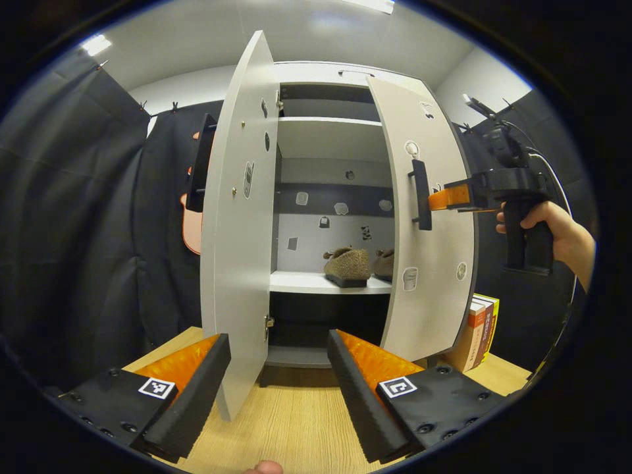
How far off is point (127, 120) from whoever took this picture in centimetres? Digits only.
56
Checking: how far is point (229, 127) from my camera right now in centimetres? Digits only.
18
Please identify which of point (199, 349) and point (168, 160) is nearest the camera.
point (199, 349)
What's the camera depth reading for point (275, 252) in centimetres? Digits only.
65
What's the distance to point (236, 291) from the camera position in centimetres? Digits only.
22
